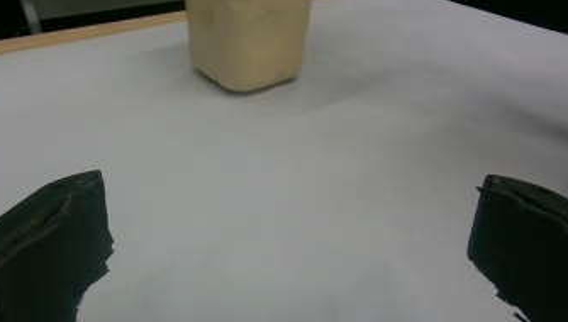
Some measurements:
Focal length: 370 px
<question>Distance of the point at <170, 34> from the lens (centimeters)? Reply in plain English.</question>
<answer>Somewhere near 40.3 centimetres.</answer>
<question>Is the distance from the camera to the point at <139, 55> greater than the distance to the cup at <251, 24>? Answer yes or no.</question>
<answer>yes</answer>
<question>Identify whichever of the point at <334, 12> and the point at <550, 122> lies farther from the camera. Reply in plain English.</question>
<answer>The point at <334, 12> is further away.</answer>
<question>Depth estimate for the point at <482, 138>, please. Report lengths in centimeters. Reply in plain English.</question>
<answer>The point at <482, 138> sits about 29.2 centimetres away.</answer>
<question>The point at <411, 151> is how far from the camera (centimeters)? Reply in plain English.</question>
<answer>26.8 centimetres or so.</answer>
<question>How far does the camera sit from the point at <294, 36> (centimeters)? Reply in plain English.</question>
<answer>Roughly 30.2 centimetres.</answer>
